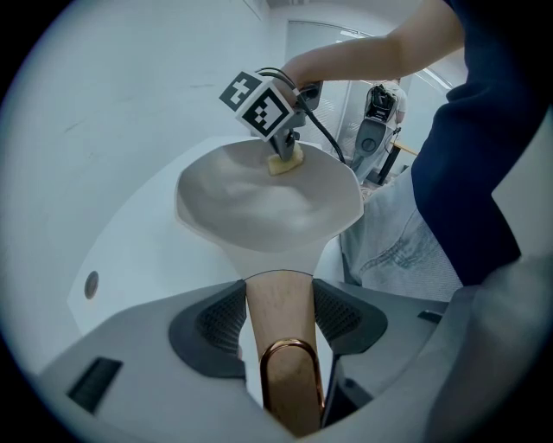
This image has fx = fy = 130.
Is the surface at (251,115) further back in the scene than the surface at (276,126)? No
how far is the surface at (251,115) from the surface at (240,307) in real life
(Unit: centimetres) 20.8
For the surface at (339,270) and the surface at (256,130), how much farther from the camera is the first (centimetres)? 4.3
Which one's nearer, the surface at (253,295) or the surface at (281,112)? surface at (253,295)
Judging from the image, how far is the surface at (253,295) from the surface at (276,126) (centimetres)? 20.7
Guess how far the surface at (240,307) is from the lens. (Unit: centimetres) 7.7
Can you estimate how far the surface at (281,112) is from the surface at (339,270) (centimetres)? 26.2
